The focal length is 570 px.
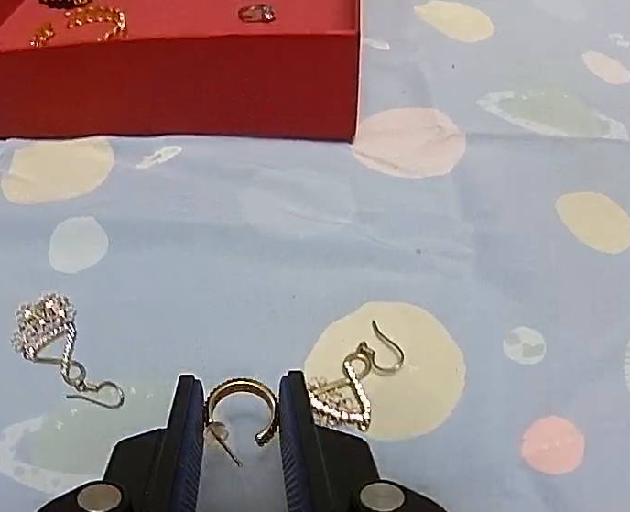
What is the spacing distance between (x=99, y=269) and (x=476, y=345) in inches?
5.13

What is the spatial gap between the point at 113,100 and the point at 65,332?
0.10 m

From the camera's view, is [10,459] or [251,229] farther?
[251,229]

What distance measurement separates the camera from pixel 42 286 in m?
0.18

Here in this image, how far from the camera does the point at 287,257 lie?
19.2 centimetres

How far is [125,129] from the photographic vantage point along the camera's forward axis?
0.23 meters

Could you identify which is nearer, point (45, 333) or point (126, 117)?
point (45, 333)

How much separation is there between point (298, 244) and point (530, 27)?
20.8 centimetres

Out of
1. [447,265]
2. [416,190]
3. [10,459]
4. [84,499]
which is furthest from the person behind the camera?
[416,190]

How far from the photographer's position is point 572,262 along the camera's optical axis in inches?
7.44

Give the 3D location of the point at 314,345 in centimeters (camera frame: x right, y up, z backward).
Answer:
(0.0, -2.7, -17.1)

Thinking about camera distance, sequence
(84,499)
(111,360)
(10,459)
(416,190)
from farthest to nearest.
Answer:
(416,190) → (111,360) → (10,459) → (84,499)

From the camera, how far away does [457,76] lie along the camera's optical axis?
259mm

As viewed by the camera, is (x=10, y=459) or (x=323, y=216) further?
(x=323, y=216)

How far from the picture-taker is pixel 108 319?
17.7cm

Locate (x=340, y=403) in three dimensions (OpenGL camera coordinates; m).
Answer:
(0.008, -0.042, -0.159)

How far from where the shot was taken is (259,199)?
210 mm

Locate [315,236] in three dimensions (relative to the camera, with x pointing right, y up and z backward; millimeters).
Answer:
(0, 7, -198)

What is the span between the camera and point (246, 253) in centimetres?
19.4

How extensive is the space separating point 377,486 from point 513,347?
100mm

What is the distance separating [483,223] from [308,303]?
7.2cm

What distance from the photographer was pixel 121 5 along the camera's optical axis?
0.32 meters

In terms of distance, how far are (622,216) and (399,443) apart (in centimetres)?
13.0
